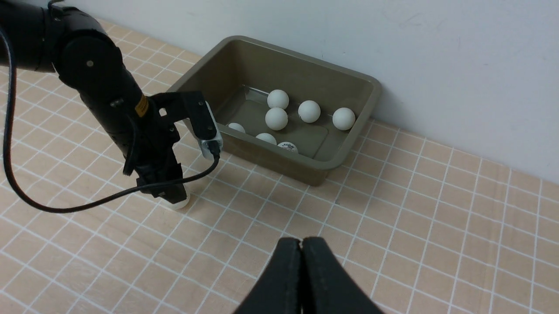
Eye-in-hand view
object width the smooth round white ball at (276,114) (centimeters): 4.0
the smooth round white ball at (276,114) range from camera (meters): 0.690
